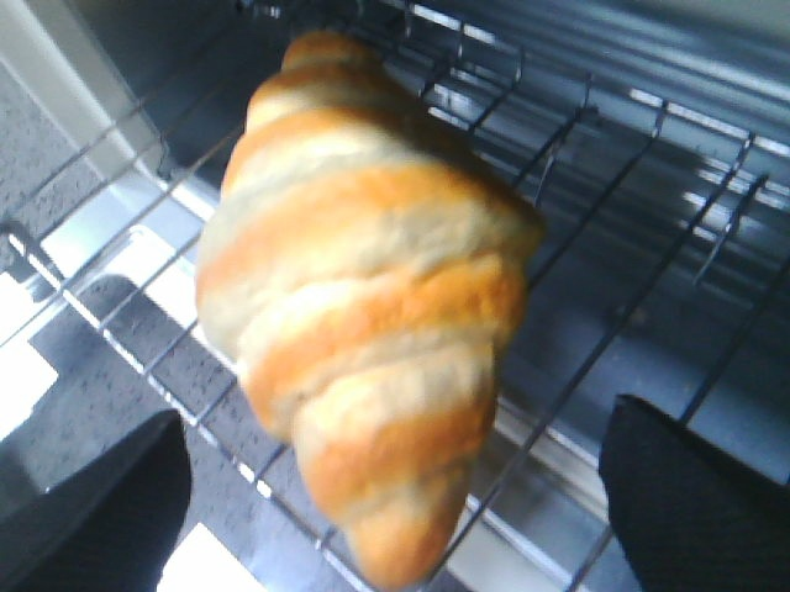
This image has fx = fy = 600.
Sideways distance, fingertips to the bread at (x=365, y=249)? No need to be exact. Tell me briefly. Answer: Should be 7 mm to the left.
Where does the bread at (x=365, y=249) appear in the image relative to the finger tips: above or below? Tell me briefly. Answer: The bread at (x=365, y=249) appears above the finger tips in the image.
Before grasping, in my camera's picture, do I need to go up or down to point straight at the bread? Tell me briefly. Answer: Up in the wrist-cam view.
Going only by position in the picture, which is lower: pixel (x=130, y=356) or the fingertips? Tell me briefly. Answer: In the picture, the fingertips appear lower than pixel (x=130, y=356).
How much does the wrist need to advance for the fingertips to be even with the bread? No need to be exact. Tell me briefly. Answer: Roughly 21 mm.
